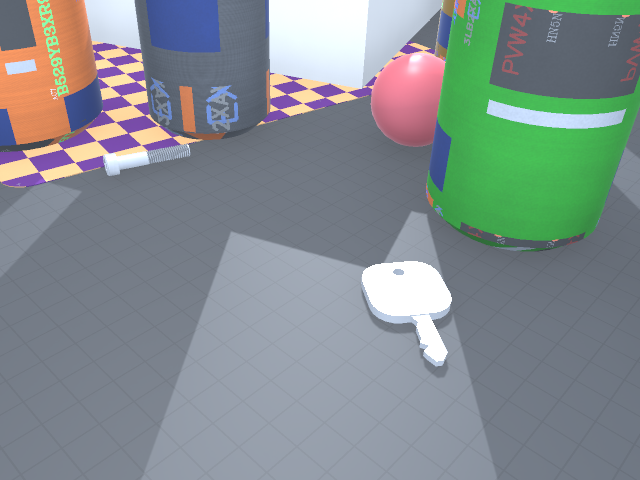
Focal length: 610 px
When the spot at (151, 159) and the key at (410, 300) are compared by distance to the camera, the closer is the key at (410, 300).
The bolt at (143, 158) sits 26.2 centimeters from the camera.
Comparing how far the spot at (18, 150) and the spot at (367, 33) are from the camera, the nearer is the spot at (18, 150).
Seen from the camera, the spot at (603, 184) lies at a depth of 21.0 centimeters.
Of the two, the spot at (160, 265) and the spot at (350, 178), the farther is the spot at (350, 178).
The picture puts the ball at (408, 98) at a depth of 26.5 centimeters.
